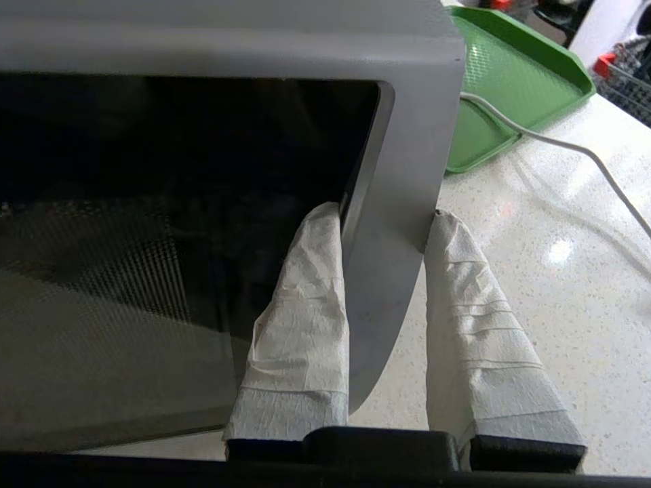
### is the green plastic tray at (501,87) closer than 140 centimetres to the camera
yes

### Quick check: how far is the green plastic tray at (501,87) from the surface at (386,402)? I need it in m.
Approximately 0.513 metres.

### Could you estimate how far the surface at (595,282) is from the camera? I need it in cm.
Its depth is about 42.9 centimetres.

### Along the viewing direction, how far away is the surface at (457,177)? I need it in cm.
It's roughly 49.5 centimetres from the lens.

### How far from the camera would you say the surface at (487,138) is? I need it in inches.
21.4 inches.

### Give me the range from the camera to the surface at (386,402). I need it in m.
I'd estimate 0.318 metres.

